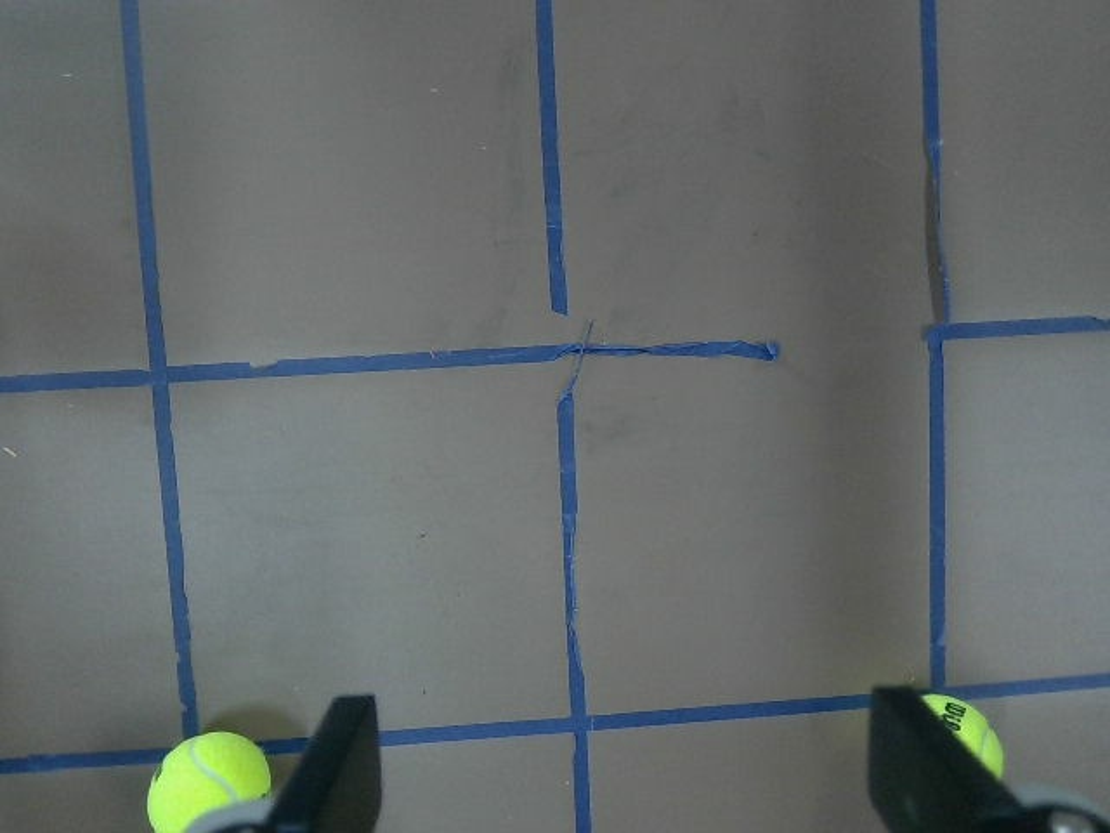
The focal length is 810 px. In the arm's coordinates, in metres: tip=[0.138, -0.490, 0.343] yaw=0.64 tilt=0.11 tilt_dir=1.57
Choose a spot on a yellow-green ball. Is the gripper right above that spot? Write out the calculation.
Yellow-green ball: pixel (214, 771)
Going straight down, the gripper lands at: (548, 501)
Error right in the image ≈ -0.195 m
Error up in the image ≈ -0.143 m
Image right, in the arm's axes = (cos(yaw), sin(yaw)) = (cos(0.64), sin(0.64)) = (0.802, 0.597)
Image up, in the arm's axes = (-sin(yaw), cos(yaw)) = (-0.597, 0.802)
Move = error right × image right + error up × image up = -0.195 × (0.802, 0.597) + (-0.143) × (-0.597, 0.802) = (-0.071, -0.231) m
Goal = tip + move = (0.138, -0.490) + (-0.071, -0.231) = (0.067, -0.721) m
Distance to move = √((-0.071)² + (-0.231)²) = 0.242 m
Lined up (within 0.02 m)? 0.242 ≥ 0.02, so no
